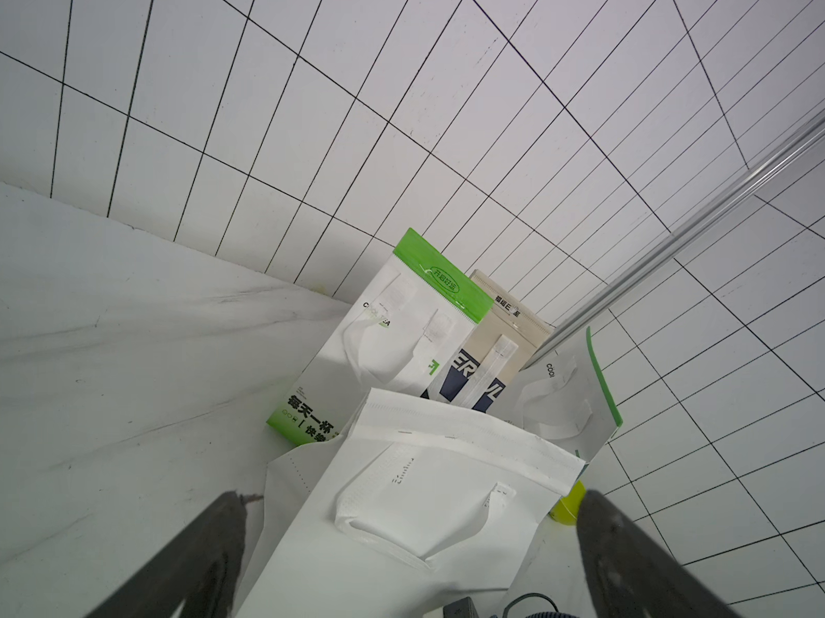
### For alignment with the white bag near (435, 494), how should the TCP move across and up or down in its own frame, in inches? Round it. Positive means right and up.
1, -6

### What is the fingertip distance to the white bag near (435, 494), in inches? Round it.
8

